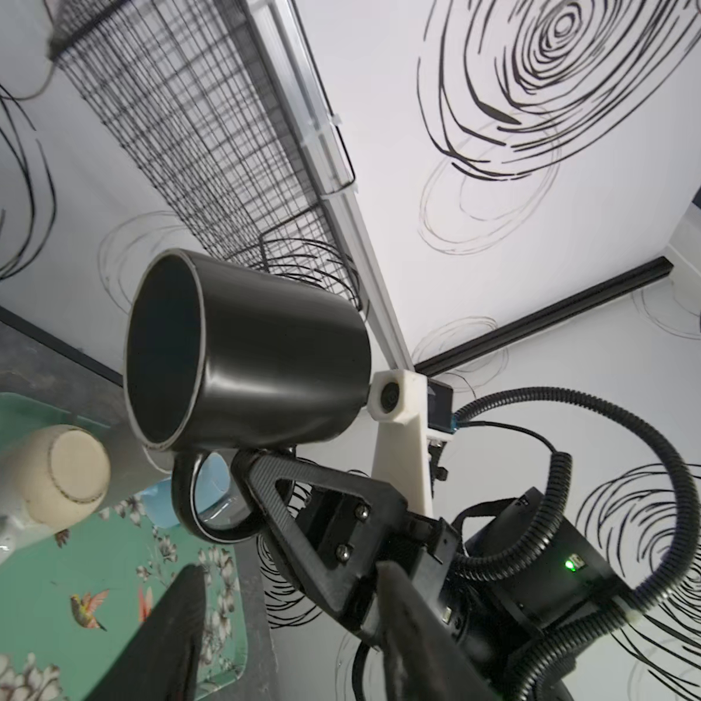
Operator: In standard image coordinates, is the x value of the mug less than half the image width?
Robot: yes
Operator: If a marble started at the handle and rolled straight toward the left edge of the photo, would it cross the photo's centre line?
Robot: no
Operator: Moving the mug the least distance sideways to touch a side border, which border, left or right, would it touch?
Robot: left
